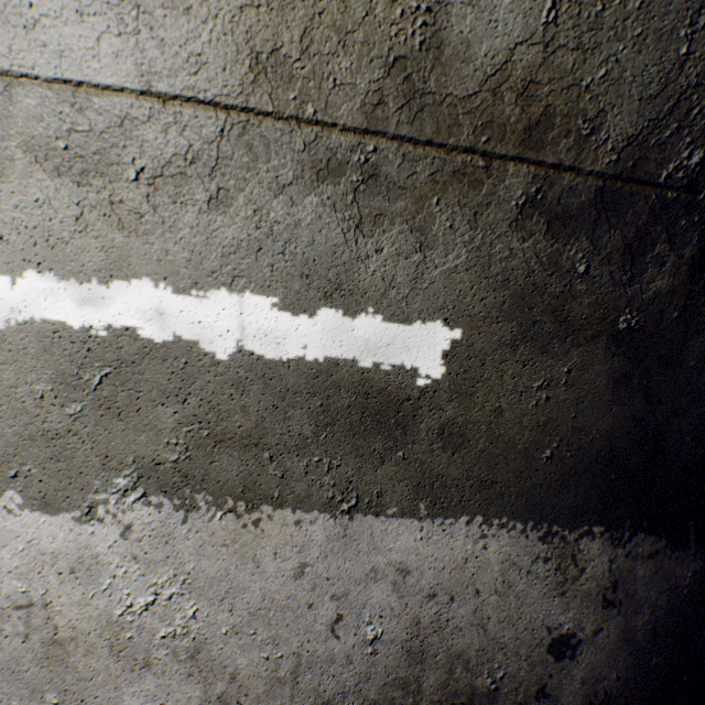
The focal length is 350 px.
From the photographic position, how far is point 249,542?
90 centimetres

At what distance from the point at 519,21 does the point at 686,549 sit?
4.79ft

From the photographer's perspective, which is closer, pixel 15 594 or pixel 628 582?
pixel 15 594

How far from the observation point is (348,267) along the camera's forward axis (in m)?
0.84

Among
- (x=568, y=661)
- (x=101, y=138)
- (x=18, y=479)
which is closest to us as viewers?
(x=101, y=138)

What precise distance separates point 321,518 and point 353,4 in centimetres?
114

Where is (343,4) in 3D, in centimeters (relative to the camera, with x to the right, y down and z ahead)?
(-2, -69, 69)

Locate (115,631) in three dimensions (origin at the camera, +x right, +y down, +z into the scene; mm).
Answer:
(-606, 713, 899)

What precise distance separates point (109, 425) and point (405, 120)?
38.8 inches

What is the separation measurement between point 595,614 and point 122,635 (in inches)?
50.7

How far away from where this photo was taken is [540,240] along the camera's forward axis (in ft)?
2.81

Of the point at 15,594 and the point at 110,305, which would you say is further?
the point at 15,594

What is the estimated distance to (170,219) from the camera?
31.1 inches

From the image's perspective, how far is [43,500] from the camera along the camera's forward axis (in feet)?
2.86

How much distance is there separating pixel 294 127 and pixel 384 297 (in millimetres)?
419

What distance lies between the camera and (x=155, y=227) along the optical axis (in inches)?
31.2

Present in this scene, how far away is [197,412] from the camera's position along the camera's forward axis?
2.82 feet

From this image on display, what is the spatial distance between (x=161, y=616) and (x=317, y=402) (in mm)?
681

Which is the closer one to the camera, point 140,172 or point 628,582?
point 140,172

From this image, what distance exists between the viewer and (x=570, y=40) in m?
0.73

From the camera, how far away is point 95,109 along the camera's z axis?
2.43 feet

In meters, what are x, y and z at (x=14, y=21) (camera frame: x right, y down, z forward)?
(-0.67, -0.66, 0.70)

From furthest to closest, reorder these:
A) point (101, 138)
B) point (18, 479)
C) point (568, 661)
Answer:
point (568, 661) > point (18, 479) > point (101, 138)
